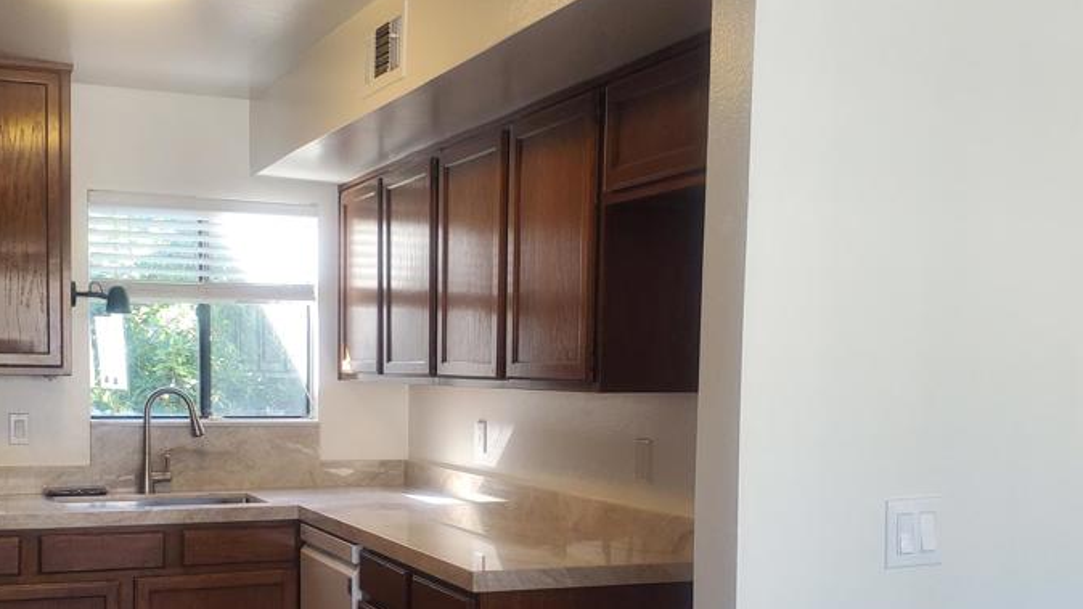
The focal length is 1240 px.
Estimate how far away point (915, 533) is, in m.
2.076
